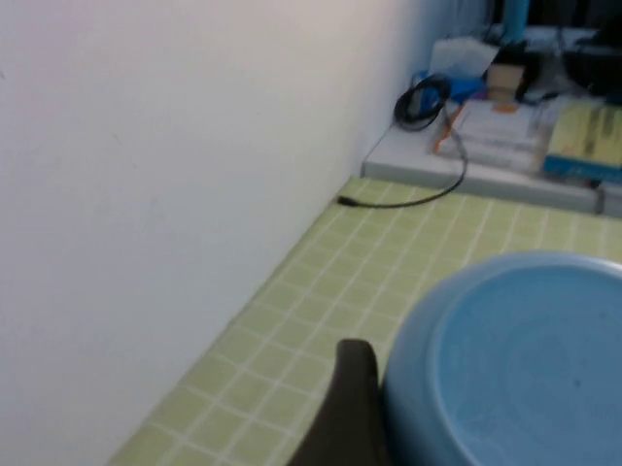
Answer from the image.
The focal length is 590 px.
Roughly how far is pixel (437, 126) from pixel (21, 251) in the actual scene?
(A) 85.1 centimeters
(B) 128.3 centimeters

A

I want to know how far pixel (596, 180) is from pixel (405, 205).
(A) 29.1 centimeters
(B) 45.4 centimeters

A

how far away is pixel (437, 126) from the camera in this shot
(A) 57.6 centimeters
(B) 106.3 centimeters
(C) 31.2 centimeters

B

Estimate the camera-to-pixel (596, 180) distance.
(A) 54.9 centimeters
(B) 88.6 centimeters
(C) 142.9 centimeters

B

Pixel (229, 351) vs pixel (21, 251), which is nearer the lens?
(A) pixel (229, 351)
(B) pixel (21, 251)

B

